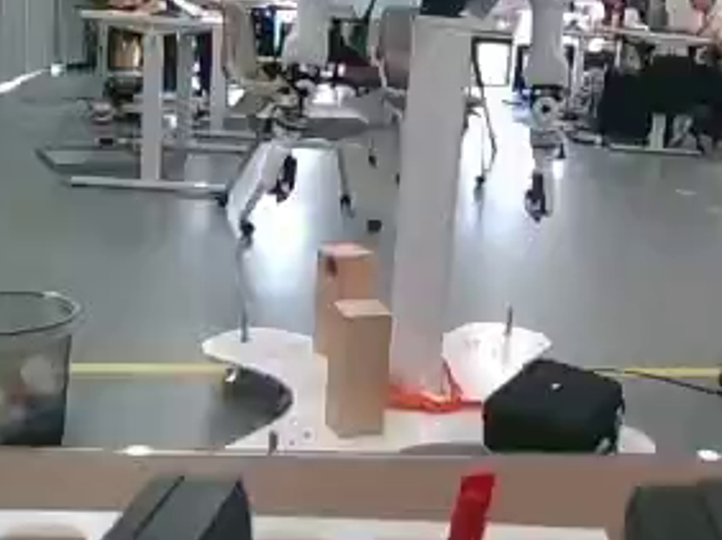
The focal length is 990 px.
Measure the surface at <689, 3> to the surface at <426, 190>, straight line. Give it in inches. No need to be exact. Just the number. 209
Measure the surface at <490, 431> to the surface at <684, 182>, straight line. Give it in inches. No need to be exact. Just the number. 159
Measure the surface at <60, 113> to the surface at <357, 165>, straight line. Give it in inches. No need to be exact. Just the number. 82
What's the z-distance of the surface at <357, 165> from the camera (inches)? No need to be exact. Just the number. 208
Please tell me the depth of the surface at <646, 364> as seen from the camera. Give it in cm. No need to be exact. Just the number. 272
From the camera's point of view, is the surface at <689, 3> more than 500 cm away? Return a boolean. true
